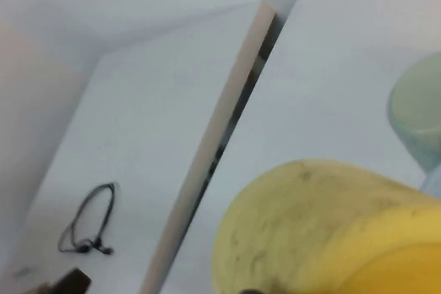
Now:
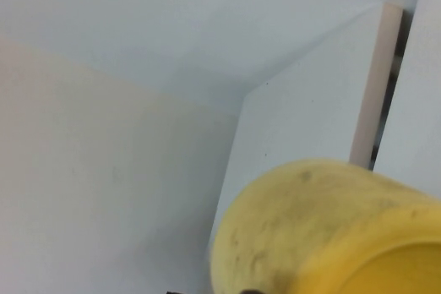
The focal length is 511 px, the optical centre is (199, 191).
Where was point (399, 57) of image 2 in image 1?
[262, 59]
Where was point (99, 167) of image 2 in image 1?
out of view
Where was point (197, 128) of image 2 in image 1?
[43, 79]
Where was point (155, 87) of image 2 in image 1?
[4, 22]
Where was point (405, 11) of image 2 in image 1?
[276, 15]
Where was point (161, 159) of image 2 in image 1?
out of view
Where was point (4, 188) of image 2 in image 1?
out of view
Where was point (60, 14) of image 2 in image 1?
out of view
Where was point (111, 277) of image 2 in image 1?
out of view
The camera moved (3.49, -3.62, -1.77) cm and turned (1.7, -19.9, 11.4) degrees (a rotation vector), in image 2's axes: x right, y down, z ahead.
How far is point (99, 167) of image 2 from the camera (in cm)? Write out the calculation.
Match in image 1: out of view, so can't triangulate
Depth ≈ 138.0 cm
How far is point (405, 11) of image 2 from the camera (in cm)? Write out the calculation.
Match in image 1: (276, 15)
Lens distortion: small
Without the rotation = (276, 15) rotated by (-1.7, 19.9, -11.4) degrees = (432, -18)
Shift in y = -18 - 11 = -29 px
Pixels from centre = -18 - 191 = -209 px
Depth = (focal length * move down - pixels from centre * move ahead) / shift = (511 * (-3.62) - (-209) * (-1.77)) / (-29) = (-1849.82 - 369.93) / (-29) = -2219.75 / (-29) = 76.5 cm
